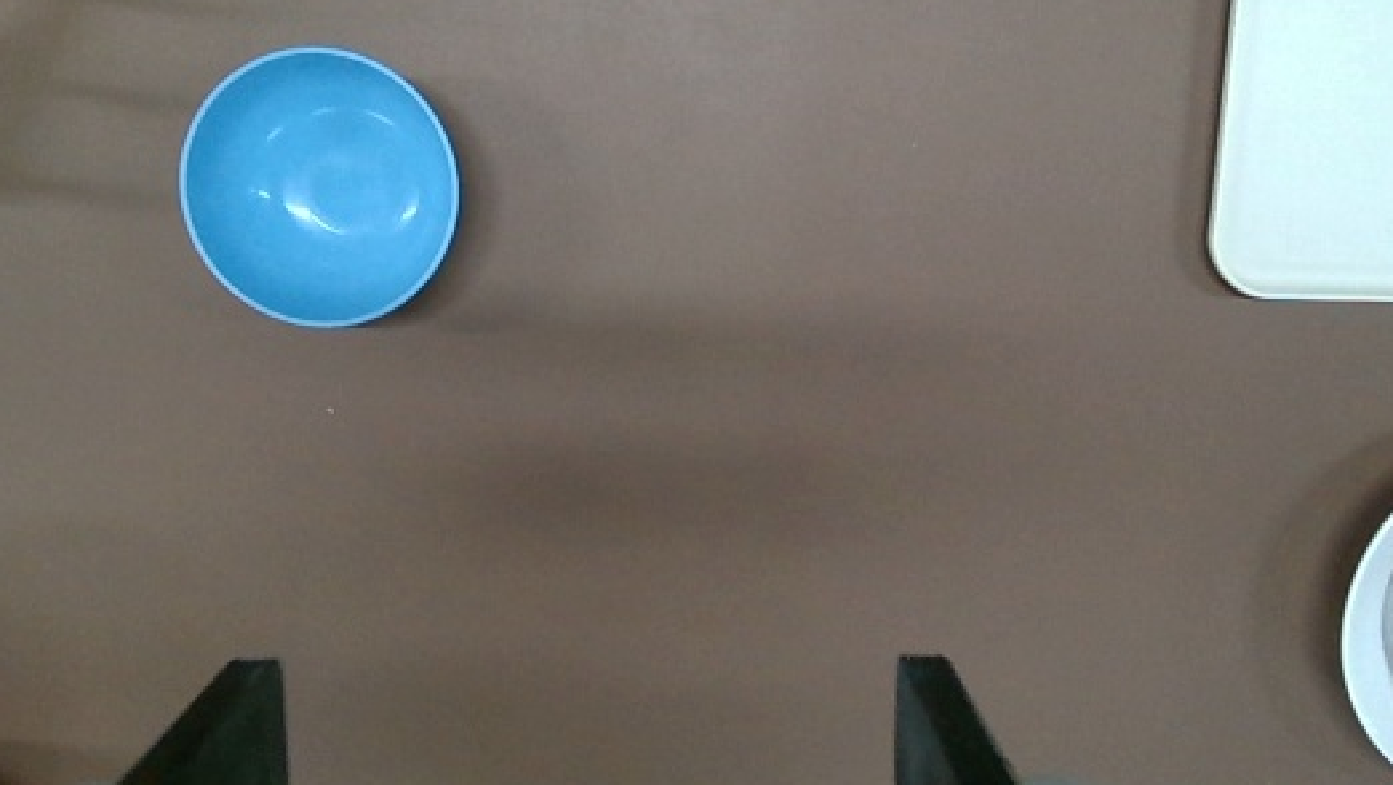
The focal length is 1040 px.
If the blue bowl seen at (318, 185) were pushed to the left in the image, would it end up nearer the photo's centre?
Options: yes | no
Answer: no
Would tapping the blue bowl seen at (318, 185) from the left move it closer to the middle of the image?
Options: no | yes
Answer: yes
